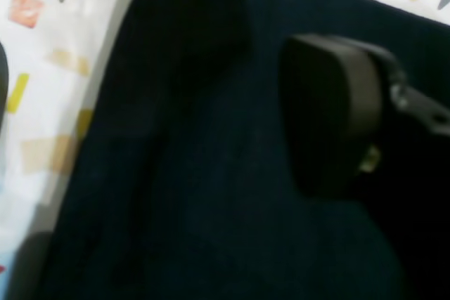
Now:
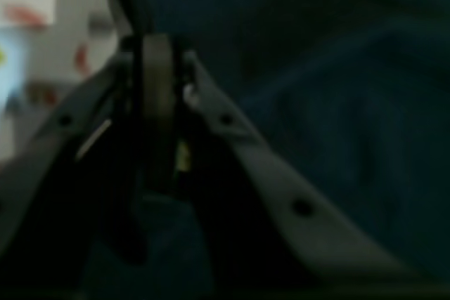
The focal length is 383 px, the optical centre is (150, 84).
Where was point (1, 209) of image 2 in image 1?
on the gripper
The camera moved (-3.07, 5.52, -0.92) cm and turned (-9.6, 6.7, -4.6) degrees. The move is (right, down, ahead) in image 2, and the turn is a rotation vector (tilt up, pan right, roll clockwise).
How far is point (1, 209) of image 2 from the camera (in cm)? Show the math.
Match in image 1: it moves with the camera, so can't triangulate
Estimated depth ≈ 6.4 cm
